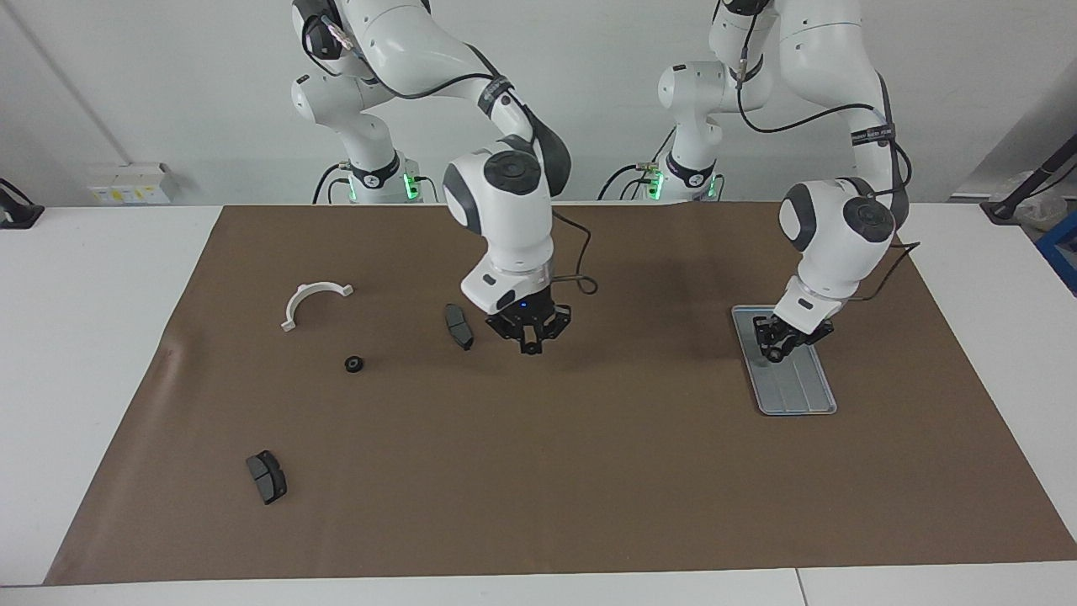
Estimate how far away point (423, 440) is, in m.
0.896
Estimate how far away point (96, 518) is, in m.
0.809
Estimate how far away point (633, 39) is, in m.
1.570
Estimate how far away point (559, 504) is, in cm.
83.8
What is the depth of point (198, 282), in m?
1.081
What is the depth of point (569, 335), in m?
1.028
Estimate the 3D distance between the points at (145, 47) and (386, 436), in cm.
147.4
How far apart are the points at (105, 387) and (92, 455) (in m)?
0.132
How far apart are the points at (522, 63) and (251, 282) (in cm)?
104.4
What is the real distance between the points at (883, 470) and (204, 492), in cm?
113.5
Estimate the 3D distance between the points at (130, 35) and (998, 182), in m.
3.457
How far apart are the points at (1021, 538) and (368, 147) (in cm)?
143.9
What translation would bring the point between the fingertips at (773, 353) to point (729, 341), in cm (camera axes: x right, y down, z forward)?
-6.8, -1.9, 4.5
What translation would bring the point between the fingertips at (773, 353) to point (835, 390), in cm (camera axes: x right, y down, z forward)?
11.0, 6.8, -1.0
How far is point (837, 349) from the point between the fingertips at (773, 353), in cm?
15.5
